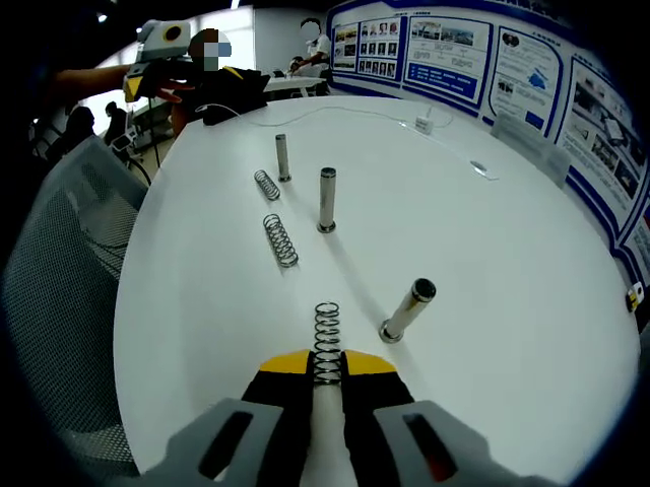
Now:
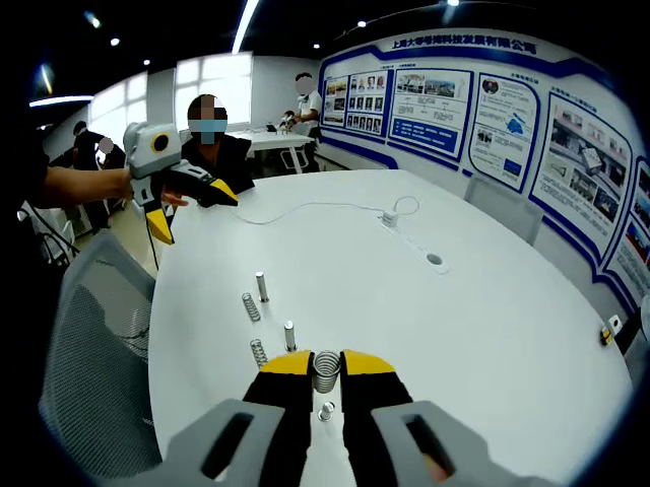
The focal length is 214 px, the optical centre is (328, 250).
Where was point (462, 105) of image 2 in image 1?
[481, 53]
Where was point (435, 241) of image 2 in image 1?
[473, 154]
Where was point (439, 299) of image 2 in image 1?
[494, 200]
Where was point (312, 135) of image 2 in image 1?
[323, 76]
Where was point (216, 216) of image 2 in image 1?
[225, 125]
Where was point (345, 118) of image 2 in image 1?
[357, 63]
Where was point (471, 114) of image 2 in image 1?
[491, 63]
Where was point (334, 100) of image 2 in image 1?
[344, 47]
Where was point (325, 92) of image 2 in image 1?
[334, 39]
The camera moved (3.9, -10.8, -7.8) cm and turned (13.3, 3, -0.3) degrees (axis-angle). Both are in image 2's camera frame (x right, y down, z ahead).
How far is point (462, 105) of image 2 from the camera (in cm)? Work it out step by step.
In image 1: (481, 53)
Lens distortion: too large to triangulate
Depth by eye ≈ 148.5 cm
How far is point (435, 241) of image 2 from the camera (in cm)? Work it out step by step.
In image 1: (473, 154)
Lens distortion: too large to triangulate
Depth by eye ≈ 52.5 cm
